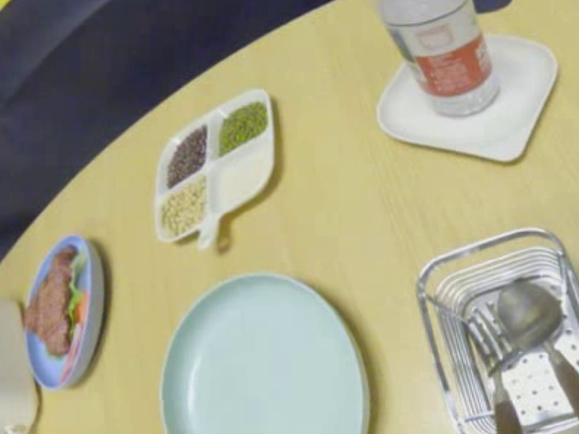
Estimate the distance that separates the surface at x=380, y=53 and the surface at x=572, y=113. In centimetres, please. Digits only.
22.1
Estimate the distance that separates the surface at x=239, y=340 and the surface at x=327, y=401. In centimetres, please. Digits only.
10.1
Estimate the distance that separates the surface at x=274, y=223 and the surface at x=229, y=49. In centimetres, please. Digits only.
43.6
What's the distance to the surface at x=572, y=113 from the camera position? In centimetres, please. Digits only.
31.6
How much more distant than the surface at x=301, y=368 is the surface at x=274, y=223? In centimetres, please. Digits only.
8.8
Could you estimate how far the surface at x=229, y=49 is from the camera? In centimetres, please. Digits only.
70.7
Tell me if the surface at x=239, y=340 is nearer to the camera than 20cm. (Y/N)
N
